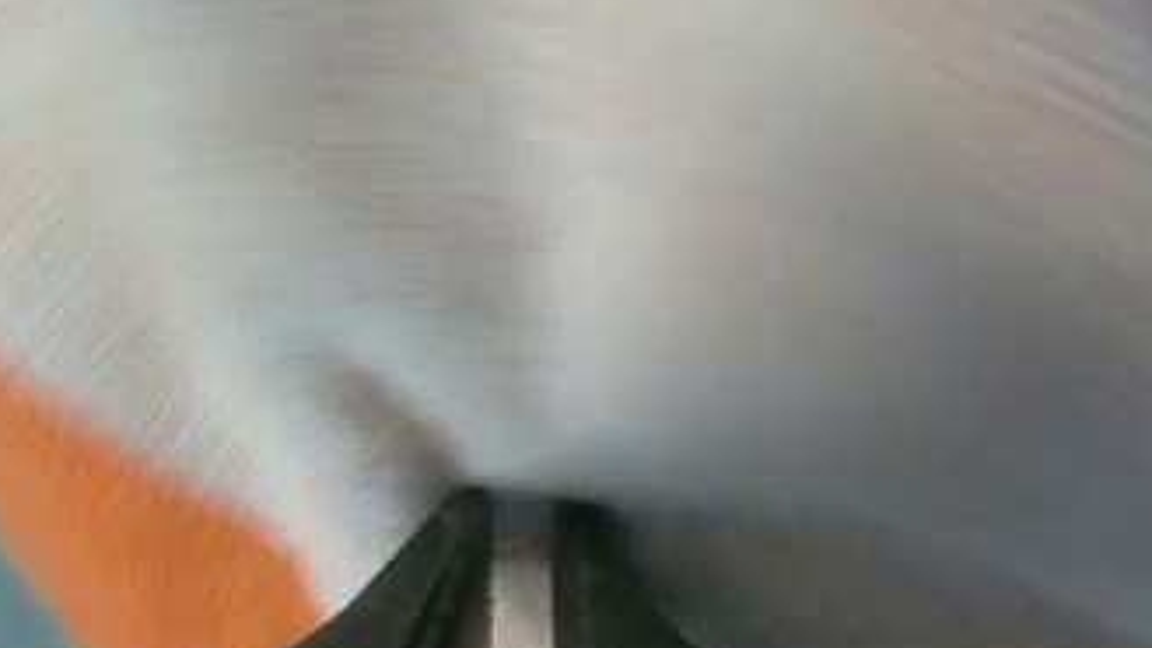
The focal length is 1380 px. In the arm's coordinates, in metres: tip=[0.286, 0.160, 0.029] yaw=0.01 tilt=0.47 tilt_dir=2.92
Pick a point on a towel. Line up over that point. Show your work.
Towel: pixel (786, 40)
Going straight down, the gripper lands at: (561, 463)
Gap right in the picture ≈ 0.020 m
Gap up in the picture ≈ 0.058 m
Picture right, in the arm's axes = (cos(yaw), sin(yaw)) = (cos(0.01), sin(0.01)) = (1.000, 0.010)
Picture up, in the arm's axes = (-sin(yaw), cos(yaw)) = (-0.010, 1.000)
Move = gap right × picture right + gap up × picture up = 0.020 × (1.000, 0.010) + 0.058 × (-0.010, 1.000) = (0.019, 0.058) m
Goal = tip + move = (0.286, 0.160) + (0.019, 0.058) = (0.305, 0.218) m
Length of the move = √(0.019² + 0.058²) = 0.061 m
Lined up already (within 0.02 m)? 0.061 ≥ 0.02, so no
